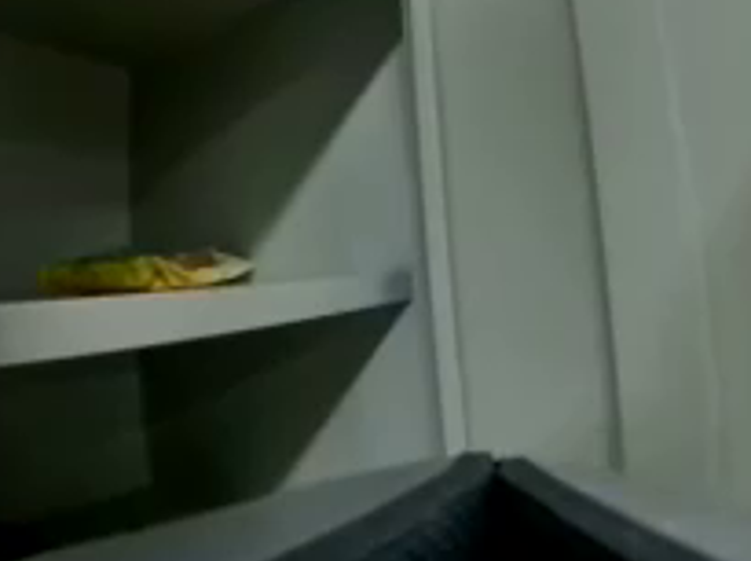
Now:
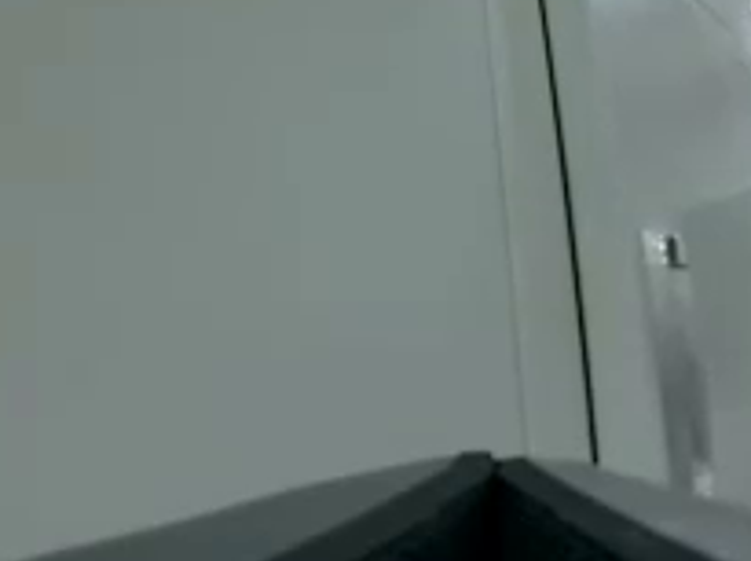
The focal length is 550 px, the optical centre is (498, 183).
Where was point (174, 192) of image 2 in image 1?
out of view
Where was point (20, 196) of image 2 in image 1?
out of view
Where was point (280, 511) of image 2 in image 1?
on the gripper
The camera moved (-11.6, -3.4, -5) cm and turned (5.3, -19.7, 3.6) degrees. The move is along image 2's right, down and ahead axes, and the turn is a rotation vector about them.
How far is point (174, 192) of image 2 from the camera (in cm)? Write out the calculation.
Same point in image 1: out of view, so can't triangulate
Depth by eye ≈ 9.3 cm
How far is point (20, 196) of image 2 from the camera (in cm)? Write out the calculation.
Same point in image 1: out of view, so can't triangulate
Depth by eye ≈ 7.3 cm
